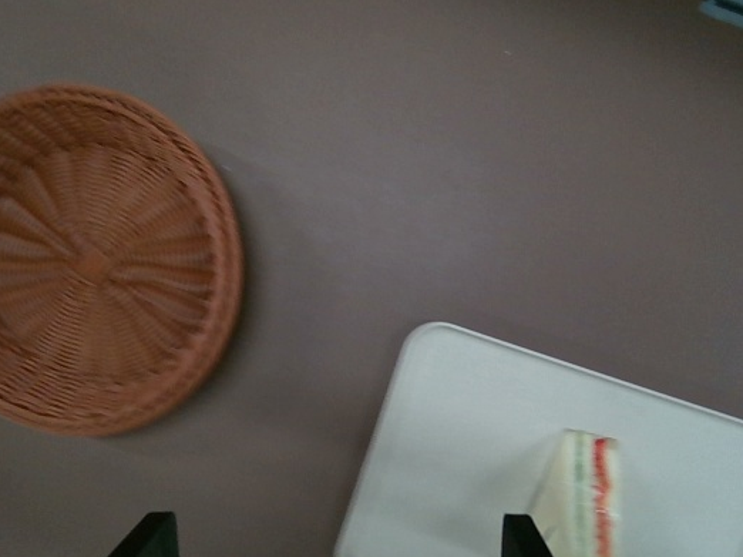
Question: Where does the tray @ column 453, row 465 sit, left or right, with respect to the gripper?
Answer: Right

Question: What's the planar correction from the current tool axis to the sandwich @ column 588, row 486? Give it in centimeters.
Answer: Right 20.4 cm / down 13.8 cm

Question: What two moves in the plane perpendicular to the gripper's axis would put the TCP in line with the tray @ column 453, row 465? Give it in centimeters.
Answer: Right 7.8 cm / down 11.9 cm

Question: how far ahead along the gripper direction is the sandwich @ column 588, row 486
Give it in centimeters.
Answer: Around 33.1 cm

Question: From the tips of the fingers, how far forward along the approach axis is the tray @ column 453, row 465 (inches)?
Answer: Around 13.3 in

